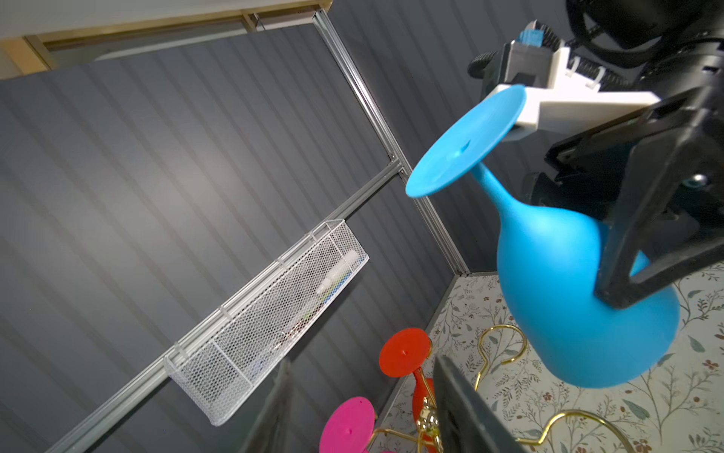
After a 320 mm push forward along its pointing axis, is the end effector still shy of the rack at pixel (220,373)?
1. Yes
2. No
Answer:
2.
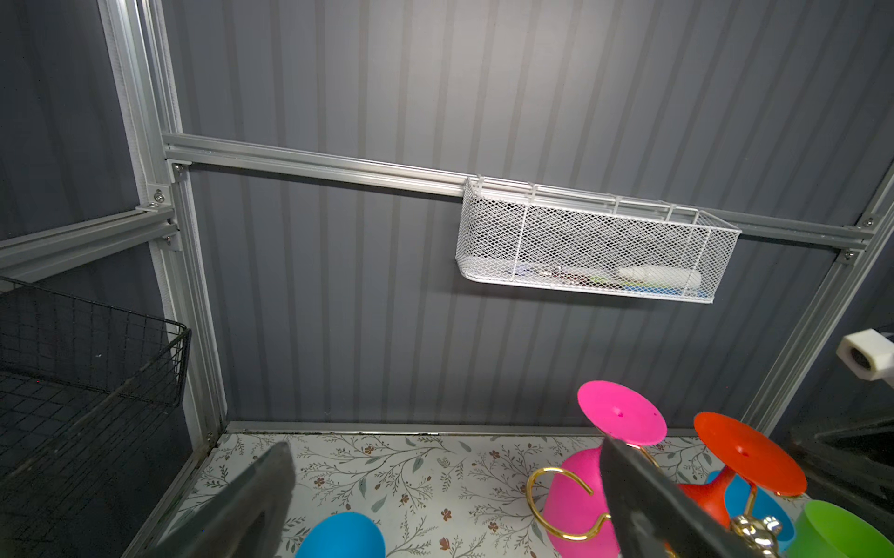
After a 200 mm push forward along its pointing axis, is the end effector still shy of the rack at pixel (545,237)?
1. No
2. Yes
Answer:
2.
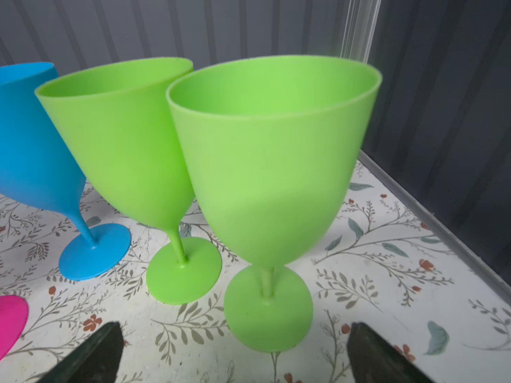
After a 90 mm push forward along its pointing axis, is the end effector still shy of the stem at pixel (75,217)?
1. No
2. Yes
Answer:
2.
